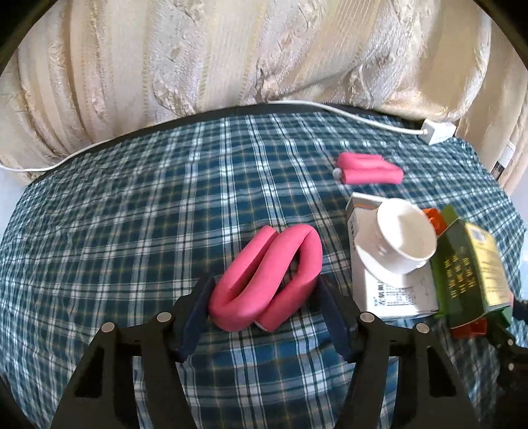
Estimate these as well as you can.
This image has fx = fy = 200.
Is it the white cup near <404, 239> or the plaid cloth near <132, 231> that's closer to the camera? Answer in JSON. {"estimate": "white cup"}
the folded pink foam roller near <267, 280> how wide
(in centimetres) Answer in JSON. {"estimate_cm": 4.8}
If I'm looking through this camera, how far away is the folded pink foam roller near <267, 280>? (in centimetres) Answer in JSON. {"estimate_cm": 10.3}
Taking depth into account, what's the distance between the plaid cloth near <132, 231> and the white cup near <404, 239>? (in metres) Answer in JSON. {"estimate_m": 0.218}
